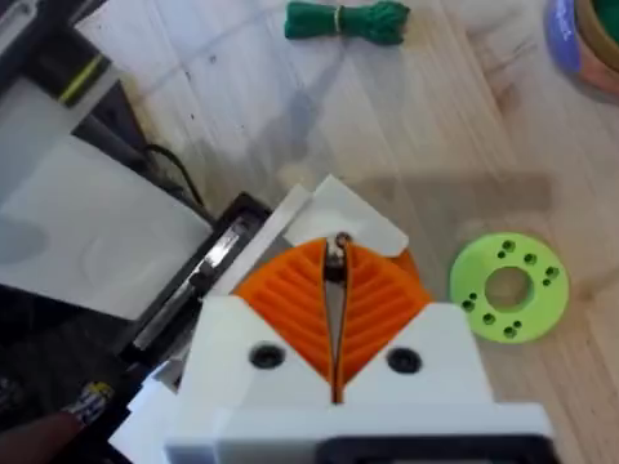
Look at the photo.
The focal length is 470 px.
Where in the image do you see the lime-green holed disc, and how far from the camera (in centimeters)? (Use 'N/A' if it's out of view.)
(510,286), 38.5 centimetres
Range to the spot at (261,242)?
Roughly 22.1 centimetres.
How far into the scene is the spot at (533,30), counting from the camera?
Roughly 36.4 centimetres.
